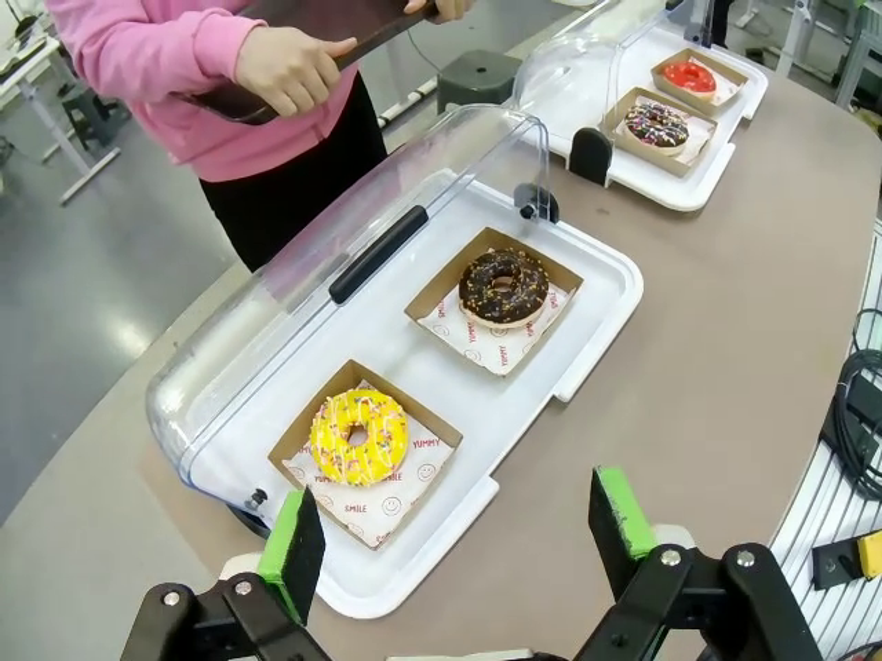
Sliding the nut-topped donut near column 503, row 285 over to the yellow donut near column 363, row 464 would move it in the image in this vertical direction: down.
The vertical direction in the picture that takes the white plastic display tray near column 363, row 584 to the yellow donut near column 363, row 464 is up.
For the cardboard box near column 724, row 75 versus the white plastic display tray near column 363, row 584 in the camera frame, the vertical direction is up.
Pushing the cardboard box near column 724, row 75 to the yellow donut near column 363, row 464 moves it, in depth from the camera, closer
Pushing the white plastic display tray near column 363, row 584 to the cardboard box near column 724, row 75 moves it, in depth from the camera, farther
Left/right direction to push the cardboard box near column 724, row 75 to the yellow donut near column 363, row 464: left.
